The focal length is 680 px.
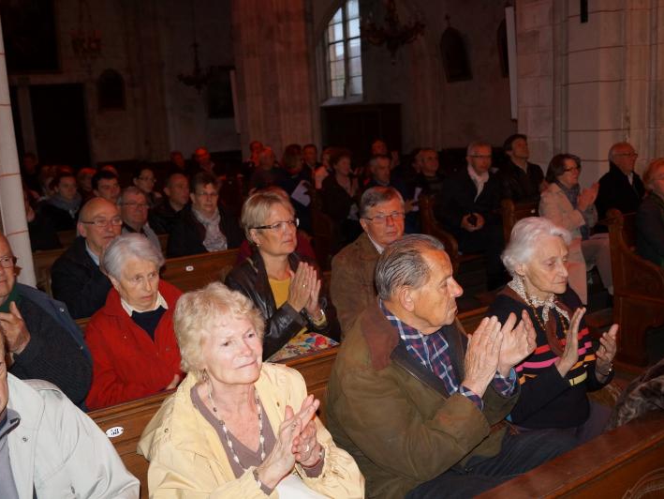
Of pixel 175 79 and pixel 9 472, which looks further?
pixel 175 79

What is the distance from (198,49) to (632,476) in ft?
61.4

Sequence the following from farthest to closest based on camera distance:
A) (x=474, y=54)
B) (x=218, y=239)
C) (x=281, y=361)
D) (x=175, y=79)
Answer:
(x=175, y=79) > (x=474, y=54) > (x=218, y=239) > (x=281, y=361)

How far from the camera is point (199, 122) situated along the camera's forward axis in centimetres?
1964

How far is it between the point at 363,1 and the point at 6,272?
15035 millimetres

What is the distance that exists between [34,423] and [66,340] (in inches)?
35.4

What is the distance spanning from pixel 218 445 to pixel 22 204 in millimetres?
2532

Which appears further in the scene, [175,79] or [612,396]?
[175,79]

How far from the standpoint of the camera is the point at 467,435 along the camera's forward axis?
2.19m

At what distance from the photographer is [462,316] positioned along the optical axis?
10.8 ft

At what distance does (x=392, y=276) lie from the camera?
243 centimetres

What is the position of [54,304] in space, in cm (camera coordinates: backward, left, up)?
(-289, 117, -23)

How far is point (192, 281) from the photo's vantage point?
4861 millimetres

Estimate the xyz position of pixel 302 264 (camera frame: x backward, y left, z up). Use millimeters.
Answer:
(-3208, 137, -69)

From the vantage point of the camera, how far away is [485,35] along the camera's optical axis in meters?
13.5

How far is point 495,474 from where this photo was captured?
2.58 meters

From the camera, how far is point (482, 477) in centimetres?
244

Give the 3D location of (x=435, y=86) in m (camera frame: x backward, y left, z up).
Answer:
(-15.03, -2.29, 3.61)

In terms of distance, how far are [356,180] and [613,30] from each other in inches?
131

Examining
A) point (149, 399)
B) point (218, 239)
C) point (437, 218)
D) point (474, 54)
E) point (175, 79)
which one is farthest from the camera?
point (175, 79)

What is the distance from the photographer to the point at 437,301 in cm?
240

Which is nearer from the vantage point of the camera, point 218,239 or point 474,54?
point 218,239

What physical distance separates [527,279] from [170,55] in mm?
17678
